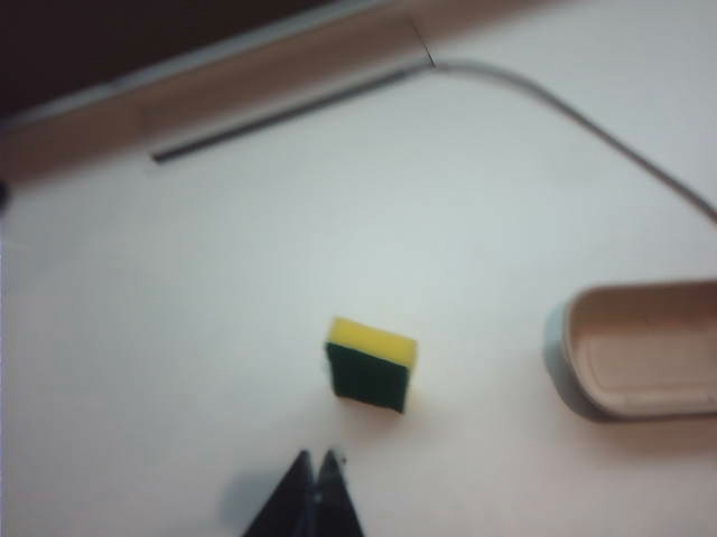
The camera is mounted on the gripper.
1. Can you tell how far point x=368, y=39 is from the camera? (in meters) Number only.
0.669
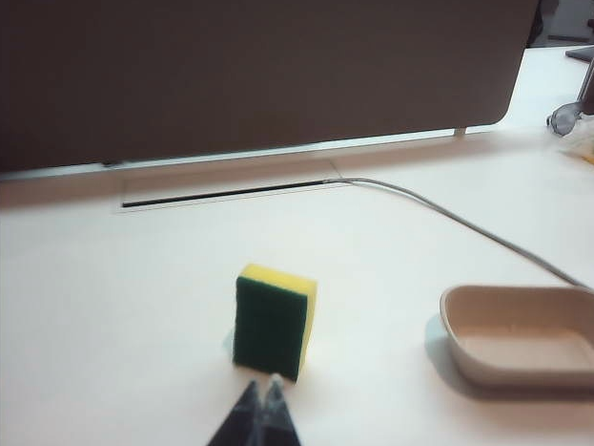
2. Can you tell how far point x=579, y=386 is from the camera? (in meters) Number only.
0.400
